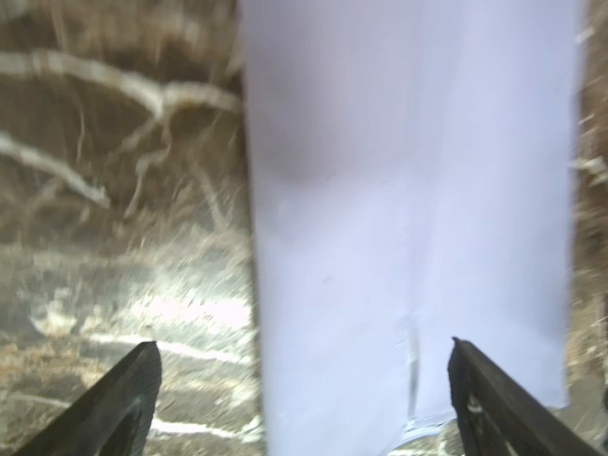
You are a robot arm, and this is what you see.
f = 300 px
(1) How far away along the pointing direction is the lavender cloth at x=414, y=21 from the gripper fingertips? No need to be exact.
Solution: About 12 cm, forward only.
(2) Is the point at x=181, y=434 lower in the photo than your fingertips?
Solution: Yes.
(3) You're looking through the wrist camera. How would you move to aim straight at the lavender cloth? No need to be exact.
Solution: The offset is 6 cm to the right and 9 cm up.
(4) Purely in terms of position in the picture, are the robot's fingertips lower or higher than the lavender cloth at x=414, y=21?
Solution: In the picture, the robot's fingertips appear lower than the lavender cloth at x=414, y=21.
